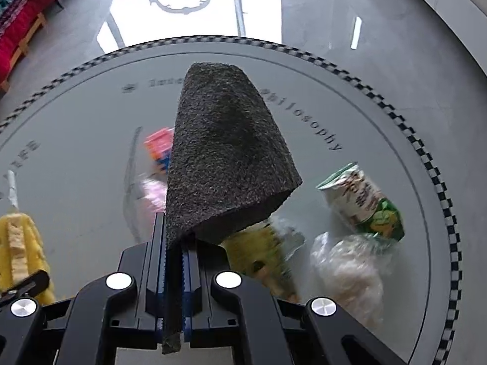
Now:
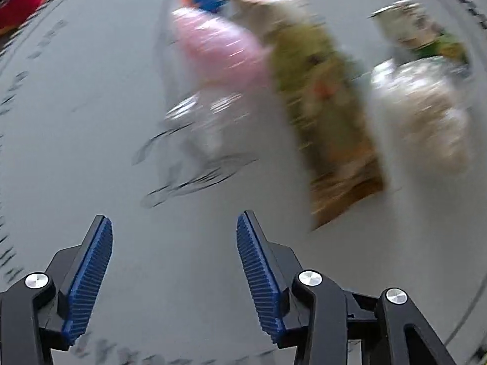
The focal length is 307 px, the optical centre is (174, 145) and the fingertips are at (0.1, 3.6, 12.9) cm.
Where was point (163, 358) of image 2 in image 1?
out of view
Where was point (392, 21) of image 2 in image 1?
[337, 197]
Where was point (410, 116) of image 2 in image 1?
[334, 292]
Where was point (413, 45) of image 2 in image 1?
[352, 220]
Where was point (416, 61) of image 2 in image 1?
[350, 237]
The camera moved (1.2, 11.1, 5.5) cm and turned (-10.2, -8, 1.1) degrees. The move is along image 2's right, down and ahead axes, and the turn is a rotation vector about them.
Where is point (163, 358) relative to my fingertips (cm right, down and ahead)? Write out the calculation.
In image 1: out of view, so can't triangulate
Depth ~ 18.8 cm
Right of the camera ~ -0.8 cm
Down from the camera ~ 15.9 cm
From the fingertips = (right, down, depth) - fingertips = (-0.8, 15.9, 18.8) - (0.1, 3.6, 12.9) = (-0.9, 12.3, 5.9) cm
Between the fingers? no
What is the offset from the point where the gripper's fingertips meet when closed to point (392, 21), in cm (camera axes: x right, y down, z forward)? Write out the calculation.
In image 1: (337, 197)
Lens distortion: too large to triangulate
Depth ~ 20.4 cm
Right of the camera ~ 19.4 cm
Down from the camera ~ -11.0 cm
From the fingertips = (right, down, depth) - fingertips = (19.4, -11.0, 20.4) - (0.1, 3.6, 12.9) = (19.3, -14.6, 7.5) cm
Between the fingers? no
